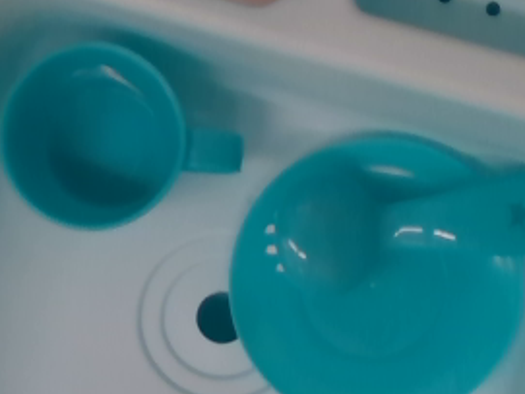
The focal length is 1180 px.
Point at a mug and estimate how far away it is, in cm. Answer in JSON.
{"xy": [97, 138], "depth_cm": 40.8}
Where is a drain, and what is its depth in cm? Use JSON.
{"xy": [192, 346], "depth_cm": 41.7}
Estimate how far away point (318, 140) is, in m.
0.407
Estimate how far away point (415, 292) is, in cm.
40.3
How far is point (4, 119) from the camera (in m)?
0.370
